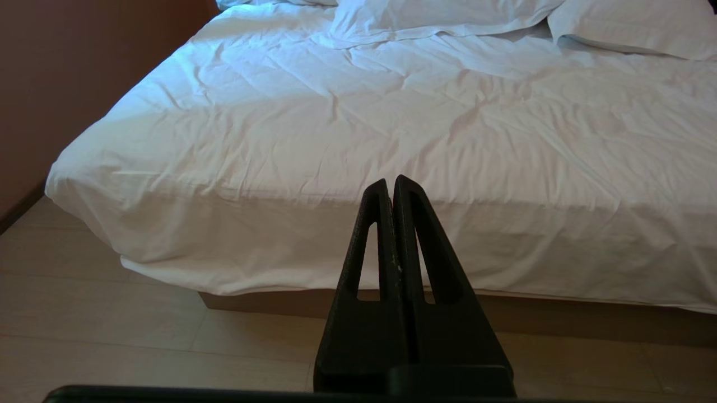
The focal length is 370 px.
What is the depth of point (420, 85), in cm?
86.5
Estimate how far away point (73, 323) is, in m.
1.18
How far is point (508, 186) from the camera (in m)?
0.62
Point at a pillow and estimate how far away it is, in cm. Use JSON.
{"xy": [372, 21], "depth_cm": 107.1}
